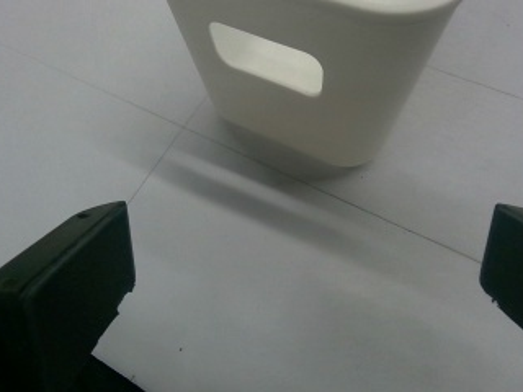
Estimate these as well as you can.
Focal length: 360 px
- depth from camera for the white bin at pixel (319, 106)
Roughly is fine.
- 5 inches or so.
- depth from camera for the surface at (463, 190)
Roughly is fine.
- 6 inches or so.
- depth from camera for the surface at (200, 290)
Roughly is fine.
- 6 inches or so.
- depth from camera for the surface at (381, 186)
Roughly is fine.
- 7 inches or so.
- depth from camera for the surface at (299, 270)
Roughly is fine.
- 6 inches or so.
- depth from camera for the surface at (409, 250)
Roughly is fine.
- 6 inches or so.
